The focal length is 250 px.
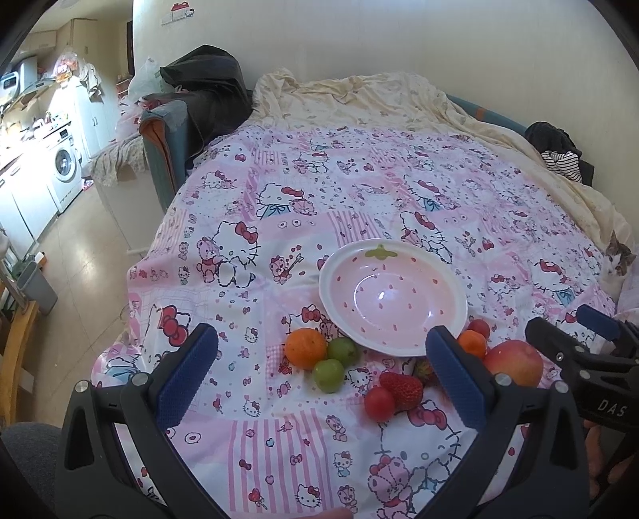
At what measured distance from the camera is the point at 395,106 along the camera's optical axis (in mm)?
1214

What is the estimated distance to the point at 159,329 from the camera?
22.0 cm

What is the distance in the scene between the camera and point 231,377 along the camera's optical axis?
0.218 meters

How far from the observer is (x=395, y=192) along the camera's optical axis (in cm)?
50.8

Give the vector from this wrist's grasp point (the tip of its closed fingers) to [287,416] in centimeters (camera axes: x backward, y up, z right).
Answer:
(-5.7, -11.1, -3.0)

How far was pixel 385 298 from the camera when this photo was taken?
322mm

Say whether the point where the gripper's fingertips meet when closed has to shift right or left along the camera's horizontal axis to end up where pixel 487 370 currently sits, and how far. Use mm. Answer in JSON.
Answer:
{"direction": "right", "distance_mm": 59}

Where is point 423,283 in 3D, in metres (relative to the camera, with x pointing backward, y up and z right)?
(-0.342, -0.041, 0.153)

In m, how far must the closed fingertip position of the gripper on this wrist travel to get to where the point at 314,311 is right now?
0.159

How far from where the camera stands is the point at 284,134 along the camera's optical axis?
0.788 m

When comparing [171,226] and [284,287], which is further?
[171,226]

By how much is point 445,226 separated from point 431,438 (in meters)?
0.378

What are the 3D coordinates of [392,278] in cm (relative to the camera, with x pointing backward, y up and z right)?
(-35.1, -3.4, 10.6)

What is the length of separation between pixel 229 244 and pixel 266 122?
79.3 centimetres

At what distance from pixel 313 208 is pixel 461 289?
0.937ft

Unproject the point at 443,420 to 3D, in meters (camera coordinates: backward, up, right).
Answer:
(-0.182, -0.164, 0.122)

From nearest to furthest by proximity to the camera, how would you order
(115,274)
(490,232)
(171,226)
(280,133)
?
(171,226) → (490,232) → (280,133) → (115,274)

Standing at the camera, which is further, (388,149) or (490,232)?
(388,149)

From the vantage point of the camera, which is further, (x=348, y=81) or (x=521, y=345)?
(x=348, y=81)

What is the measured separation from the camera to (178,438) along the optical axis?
0.445 ft

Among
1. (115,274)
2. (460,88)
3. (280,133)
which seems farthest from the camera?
(460,88)

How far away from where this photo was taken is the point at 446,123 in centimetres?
108.3

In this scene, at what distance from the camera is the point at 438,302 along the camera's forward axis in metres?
0.313

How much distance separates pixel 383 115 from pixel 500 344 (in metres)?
1.292

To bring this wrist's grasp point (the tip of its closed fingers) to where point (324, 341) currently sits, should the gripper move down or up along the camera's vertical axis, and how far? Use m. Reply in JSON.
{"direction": "down", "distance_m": 0.054}

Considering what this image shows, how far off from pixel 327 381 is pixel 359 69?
1.793 m

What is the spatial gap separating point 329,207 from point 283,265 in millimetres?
154
